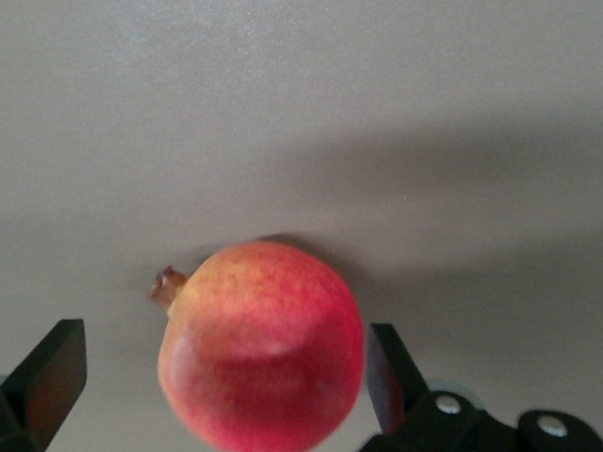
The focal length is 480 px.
<question>distance gripper fingertips→the red apple located at (261, 357) (inches)? Format: JSON</question>
<answer>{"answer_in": 0.5}</answer>
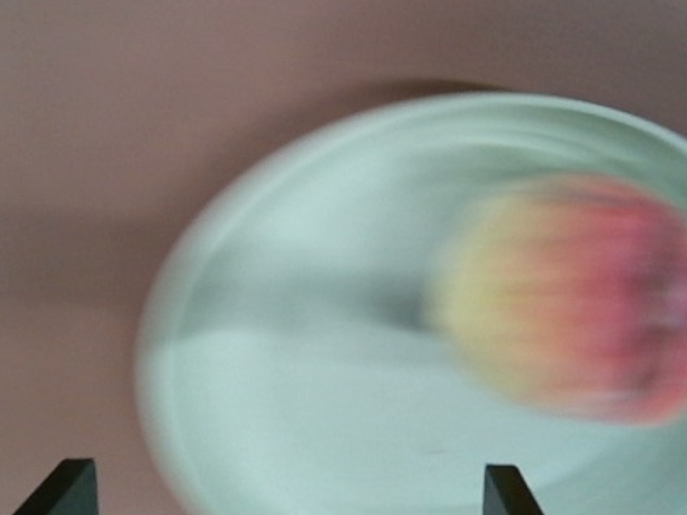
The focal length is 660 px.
<question>distance gripper fingertips→the green plate located at (301, 391) (inches)? Format: JSON</question>
<answer>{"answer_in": 3.6}</answer>
